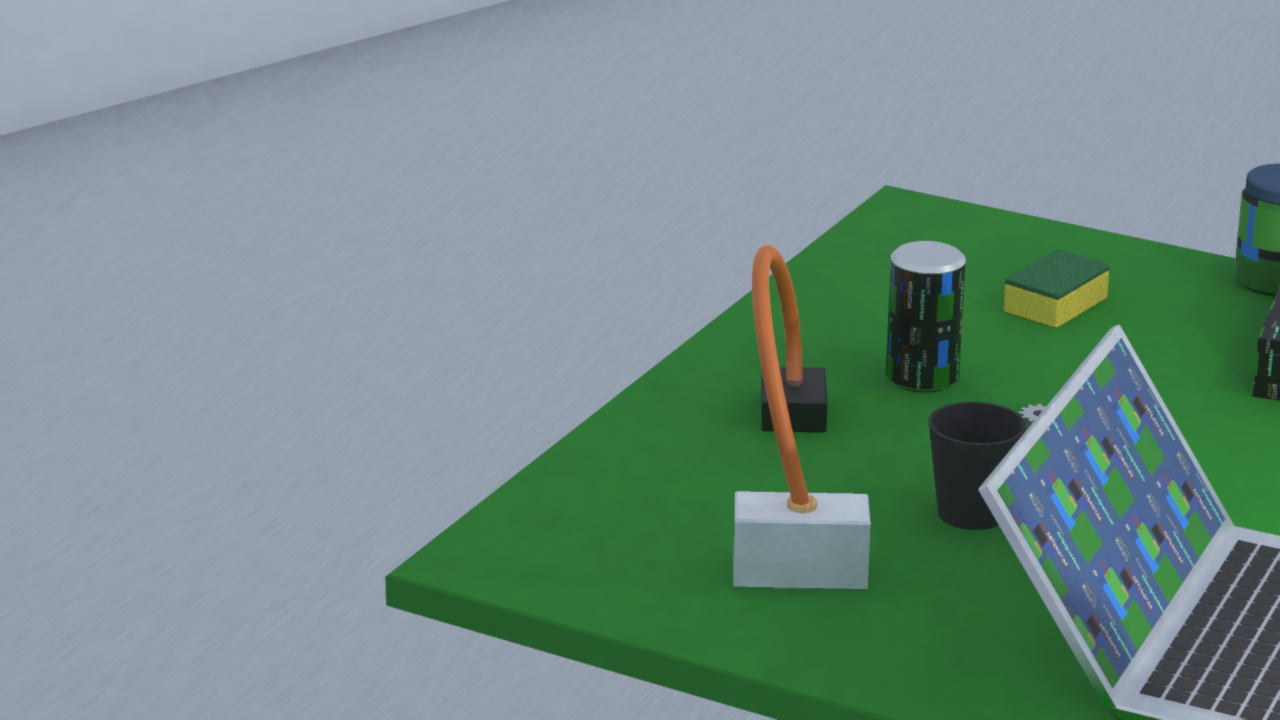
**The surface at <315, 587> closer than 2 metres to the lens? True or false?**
False

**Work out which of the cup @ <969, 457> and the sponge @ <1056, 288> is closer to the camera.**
cup

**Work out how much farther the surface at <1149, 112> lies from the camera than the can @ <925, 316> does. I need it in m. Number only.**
2.92

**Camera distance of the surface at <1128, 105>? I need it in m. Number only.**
5.79

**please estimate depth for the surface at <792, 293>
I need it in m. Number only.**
2.80

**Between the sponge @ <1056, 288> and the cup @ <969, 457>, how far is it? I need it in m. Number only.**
0.44

